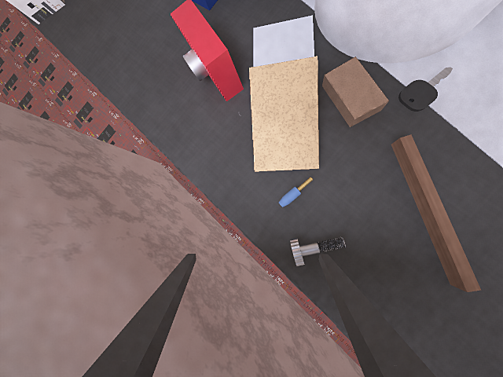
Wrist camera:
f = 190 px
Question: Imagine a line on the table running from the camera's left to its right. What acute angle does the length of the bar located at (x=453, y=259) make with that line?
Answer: 75°

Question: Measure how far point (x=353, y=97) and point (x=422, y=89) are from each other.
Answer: 65 millimetres

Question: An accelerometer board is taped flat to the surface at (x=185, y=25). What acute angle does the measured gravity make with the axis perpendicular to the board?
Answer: 0°

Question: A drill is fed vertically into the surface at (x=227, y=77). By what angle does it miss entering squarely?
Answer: 90°

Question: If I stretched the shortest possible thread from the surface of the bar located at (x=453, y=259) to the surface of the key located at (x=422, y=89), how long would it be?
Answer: 31 millimetres

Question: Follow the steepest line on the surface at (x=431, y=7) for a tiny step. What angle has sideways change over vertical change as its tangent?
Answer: 3°

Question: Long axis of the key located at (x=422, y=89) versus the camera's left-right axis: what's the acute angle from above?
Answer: 39°

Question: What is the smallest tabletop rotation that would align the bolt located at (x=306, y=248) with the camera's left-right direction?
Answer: 14°

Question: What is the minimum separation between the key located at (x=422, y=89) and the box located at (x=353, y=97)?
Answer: 18 millimetres

